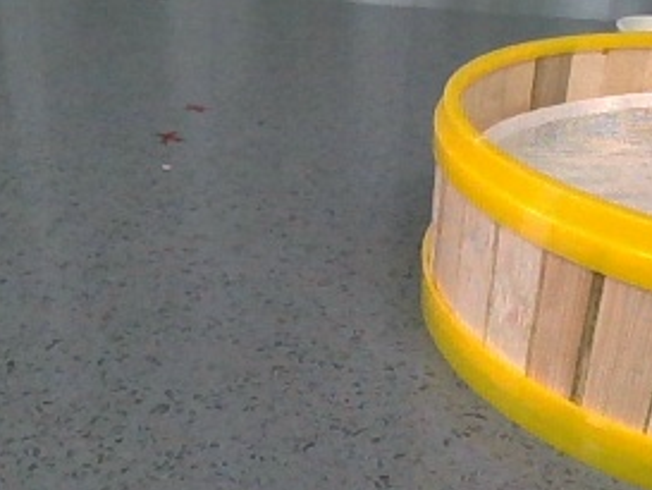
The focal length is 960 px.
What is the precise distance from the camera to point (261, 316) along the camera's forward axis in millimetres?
303

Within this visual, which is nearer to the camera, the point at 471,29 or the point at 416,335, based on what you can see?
the point at 416,335

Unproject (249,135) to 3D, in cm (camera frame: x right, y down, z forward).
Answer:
(-3.6, -5.1, 46.8)

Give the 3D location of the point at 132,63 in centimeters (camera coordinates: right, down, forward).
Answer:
(-11.4, -10.5, 58.9)

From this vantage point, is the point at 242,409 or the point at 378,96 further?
the point at 378,96

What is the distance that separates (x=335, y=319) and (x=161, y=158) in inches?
6.38

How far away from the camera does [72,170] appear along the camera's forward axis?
0.417 metres

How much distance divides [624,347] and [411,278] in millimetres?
118

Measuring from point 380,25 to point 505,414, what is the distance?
509 millimetres

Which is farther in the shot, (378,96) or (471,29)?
(471,29)

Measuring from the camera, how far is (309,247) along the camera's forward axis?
352 mm

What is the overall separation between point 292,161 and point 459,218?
0.603 ft

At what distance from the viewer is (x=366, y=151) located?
44.7 cm

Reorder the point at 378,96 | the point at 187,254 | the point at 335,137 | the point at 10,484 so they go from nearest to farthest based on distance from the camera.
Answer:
the point at 10,484
the point at 187,254
the point at 335,137
the point at 378,96

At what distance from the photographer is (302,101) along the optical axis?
52.2 cm

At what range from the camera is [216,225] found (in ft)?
1.206

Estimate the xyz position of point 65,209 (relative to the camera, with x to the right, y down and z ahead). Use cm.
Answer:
(-10.0, -1.3, 37.8)

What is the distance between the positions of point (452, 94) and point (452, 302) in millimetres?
63

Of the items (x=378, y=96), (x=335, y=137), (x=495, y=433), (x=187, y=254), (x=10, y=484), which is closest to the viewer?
(x=10, y=484)

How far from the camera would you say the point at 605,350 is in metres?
0.222

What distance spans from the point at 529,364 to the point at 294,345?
3.00 inches

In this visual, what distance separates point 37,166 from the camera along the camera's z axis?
0.421 m

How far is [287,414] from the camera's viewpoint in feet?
0.830
